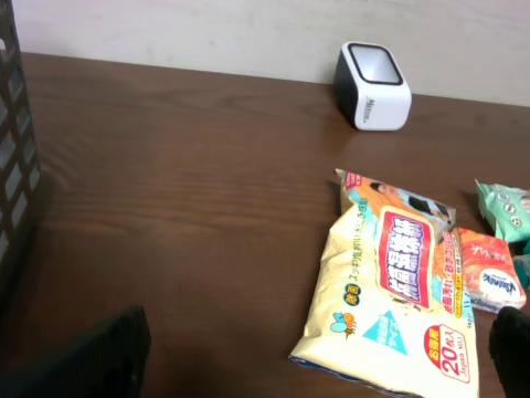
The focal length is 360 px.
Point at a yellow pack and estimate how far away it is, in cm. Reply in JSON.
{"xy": [389, 337], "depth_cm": 23.3}
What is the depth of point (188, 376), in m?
0.218
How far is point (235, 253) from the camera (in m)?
0.298
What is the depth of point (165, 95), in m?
0.469
